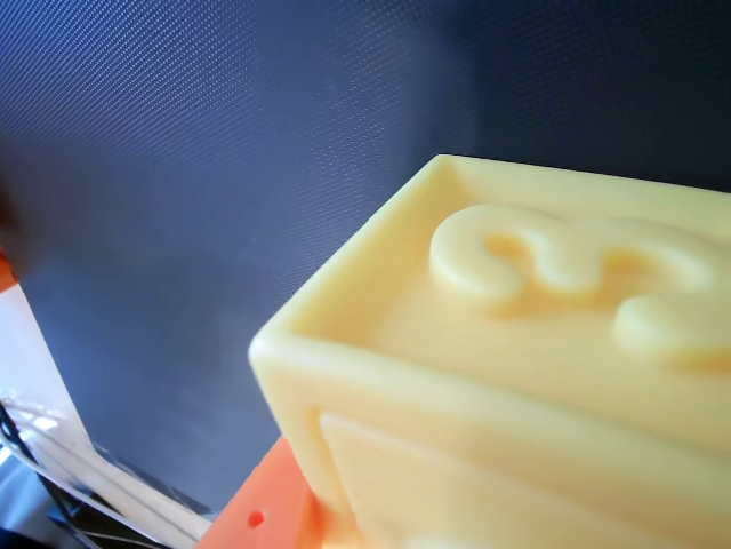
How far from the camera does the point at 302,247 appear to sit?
182mm

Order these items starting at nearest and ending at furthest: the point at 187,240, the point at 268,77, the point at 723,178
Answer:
the point at 723,178 < the point at 268,77 < the point at 187,240

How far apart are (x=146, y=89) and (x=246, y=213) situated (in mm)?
69

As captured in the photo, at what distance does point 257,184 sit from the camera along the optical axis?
0.177m

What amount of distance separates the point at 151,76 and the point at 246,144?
54 mm

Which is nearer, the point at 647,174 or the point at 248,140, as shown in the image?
the point at 647,174

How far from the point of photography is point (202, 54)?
0.520 feet

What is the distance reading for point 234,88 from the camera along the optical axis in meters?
0.160

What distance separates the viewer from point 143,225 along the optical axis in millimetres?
222

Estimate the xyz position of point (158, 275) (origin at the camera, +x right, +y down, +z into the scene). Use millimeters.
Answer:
(-122, -3, 236)

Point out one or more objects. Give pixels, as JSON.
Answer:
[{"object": "block", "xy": [537, 378]}]

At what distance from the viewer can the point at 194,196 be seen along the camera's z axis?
0.642 ft

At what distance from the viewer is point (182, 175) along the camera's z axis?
0.193m

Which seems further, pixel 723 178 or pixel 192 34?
pixel 192 34

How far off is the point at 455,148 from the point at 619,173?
0.164 feet

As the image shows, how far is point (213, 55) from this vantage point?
15.7cm

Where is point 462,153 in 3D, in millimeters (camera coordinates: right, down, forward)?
(33, -43, 135)

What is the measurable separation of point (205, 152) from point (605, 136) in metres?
0.157
